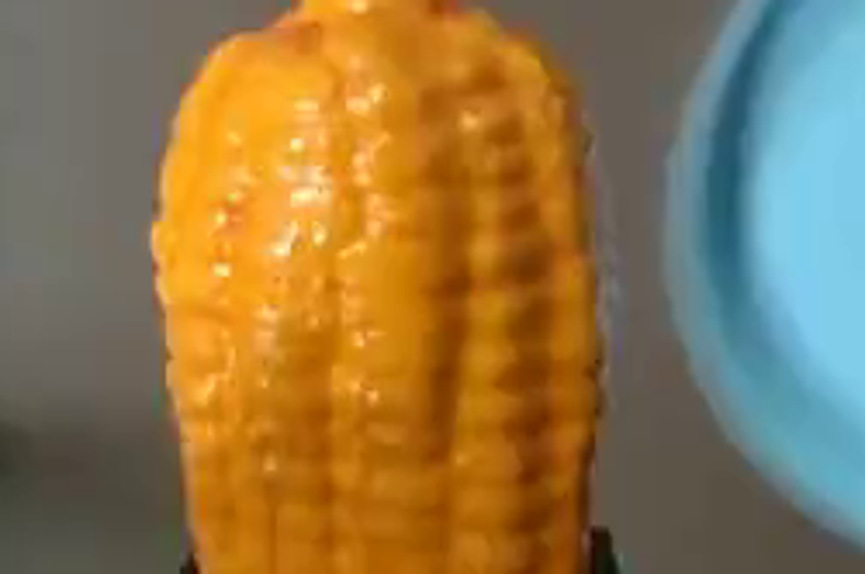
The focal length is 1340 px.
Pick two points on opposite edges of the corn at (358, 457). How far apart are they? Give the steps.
Real size ≈ 3.6 cm
Opposite edges: (183, 473), (593, 438)
Size in pixels = sqrt((593 - 183)^2 + (473 - 438)^2) = 411 px
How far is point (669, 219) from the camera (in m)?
0.311
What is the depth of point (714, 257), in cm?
31.2
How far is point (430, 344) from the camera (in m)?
0.106
